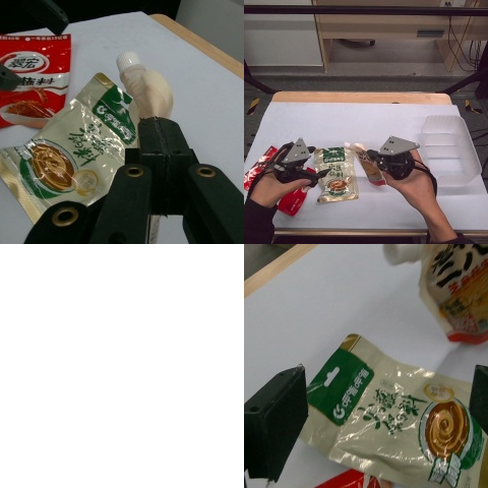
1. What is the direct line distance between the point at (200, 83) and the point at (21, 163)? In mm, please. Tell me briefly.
Best guess: 313 millimetres.
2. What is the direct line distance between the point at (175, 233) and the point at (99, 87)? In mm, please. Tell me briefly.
Best guess: 200 millimetres.
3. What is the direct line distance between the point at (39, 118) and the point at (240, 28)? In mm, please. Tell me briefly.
Best guess: 1451 millimetres.
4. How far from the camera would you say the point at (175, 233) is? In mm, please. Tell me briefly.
Roughly 221 millimetres.
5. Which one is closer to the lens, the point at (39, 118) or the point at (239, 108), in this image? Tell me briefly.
The point at (39, 118), by the look of it.
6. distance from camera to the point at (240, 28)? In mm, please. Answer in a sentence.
Its depth is about 1319 millimetres.
